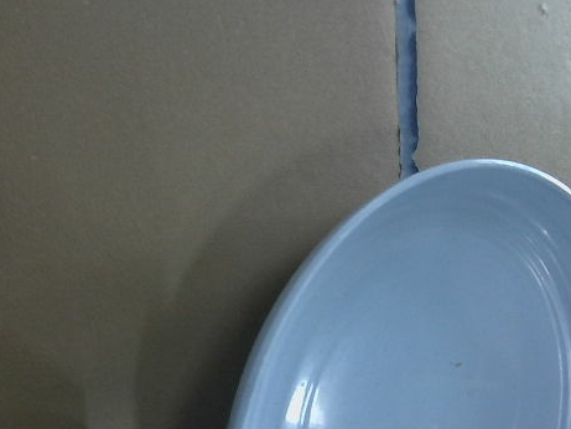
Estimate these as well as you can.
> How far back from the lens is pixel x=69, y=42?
5.9 in
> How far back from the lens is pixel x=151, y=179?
6.4 in
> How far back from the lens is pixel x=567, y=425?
10.2 in
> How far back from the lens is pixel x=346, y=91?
7.8 in
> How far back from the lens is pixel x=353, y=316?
7.7 in
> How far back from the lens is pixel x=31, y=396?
5.8 in
